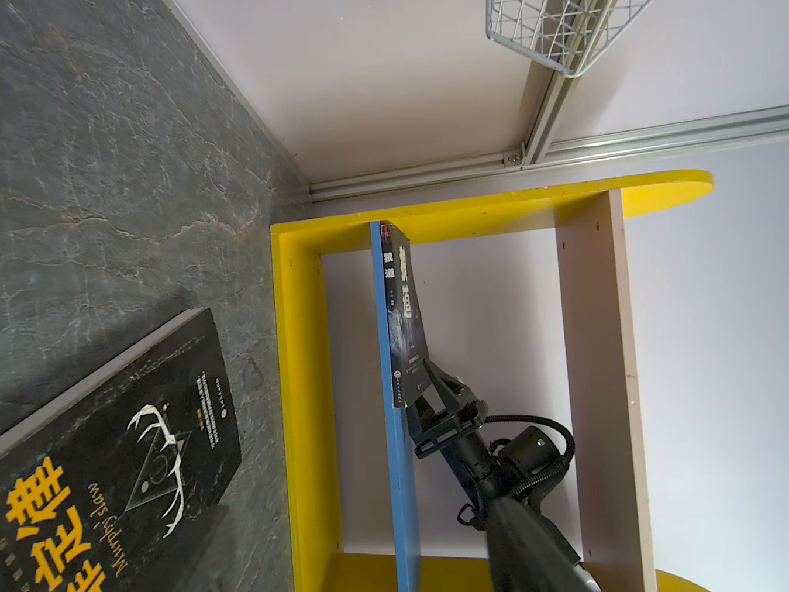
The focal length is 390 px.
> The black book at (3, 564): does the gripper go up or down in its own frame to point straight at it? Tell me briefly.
It's down.
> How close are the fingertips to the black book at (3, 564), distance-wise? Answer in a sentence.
The gap between the jaw tips and the black book at (3, 564) is about 17.2 cm.
